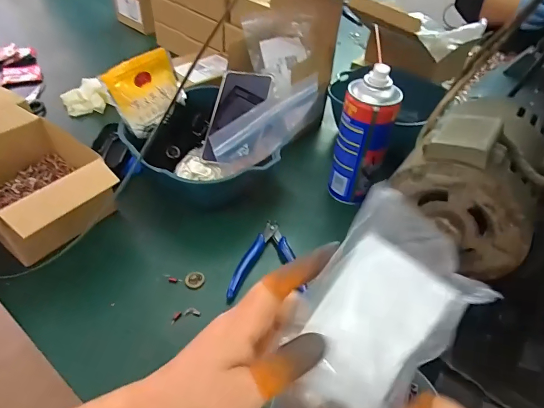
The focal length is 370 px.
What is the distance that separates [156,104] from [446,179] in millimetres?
388

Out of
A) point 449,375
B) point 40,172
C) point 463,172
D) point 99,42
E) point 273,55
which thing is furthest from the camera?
point 99,42

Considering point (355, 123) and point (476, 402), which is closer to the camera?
point (476, 402)

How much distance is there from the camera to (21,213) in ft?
1.177

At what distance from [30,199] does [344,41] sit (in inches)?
32.89

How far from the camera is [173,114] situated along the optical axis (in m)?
0.524

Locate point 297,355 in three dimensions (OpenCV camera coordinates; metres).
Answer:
(0.016, 0.093, 0.227)

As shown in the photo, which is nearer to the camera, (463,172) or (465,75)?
(463,172)

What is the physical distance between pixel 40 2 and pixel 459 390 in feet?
6.001

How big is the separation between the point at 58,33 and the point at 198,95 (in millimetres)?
1272

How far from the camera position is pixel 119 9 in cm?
89.3

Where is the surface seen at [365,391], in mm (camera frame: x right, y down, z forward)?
(62, 124, 244)

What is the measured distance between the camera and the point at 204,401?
0.223m

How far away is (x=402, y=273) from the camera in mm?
237

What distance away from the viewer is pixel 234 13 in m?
0.683

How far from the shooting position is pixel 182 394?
22.7 centimetres

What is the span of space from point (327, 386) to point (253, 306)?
0.073 m

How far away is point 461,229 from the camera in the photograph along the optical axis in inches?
12.92

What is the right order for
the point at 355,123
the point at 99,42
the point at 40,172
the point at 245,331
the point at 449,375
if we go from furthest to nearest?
the point at 99,42 → the point at 40,172 → the point at 355,123 → the point at 449,375 → the point at 245,331

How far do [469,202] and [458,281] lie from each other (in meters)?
0.112

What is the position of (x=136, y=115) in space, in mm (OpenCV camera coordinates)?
(-183, -120, 499)

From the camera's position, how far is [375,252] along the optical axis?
242mm

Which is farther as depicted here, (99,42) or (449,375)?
(99,42)
